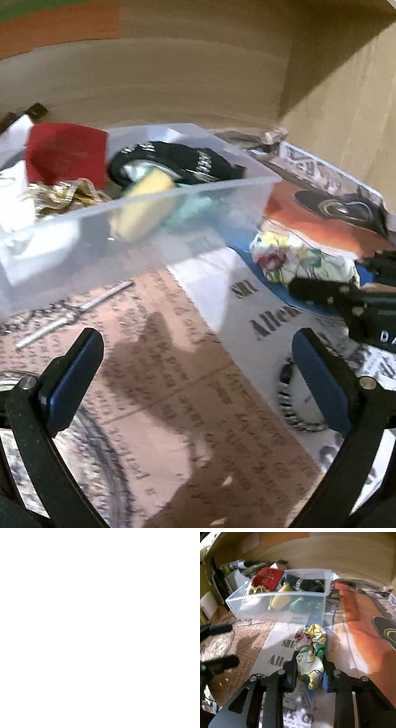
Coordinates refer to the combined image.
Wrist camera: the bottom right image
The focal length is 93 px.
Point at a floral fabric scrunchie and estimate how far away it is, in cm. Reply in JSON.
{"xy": [311, 646], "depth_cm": 11.1}
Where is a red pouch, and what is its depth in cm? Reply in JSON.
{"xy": [266, 577], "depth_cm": 19.6}
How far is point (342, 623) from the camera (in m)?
0.174
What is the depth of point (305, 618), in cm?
16.6
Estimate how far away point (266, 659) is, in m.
0.134
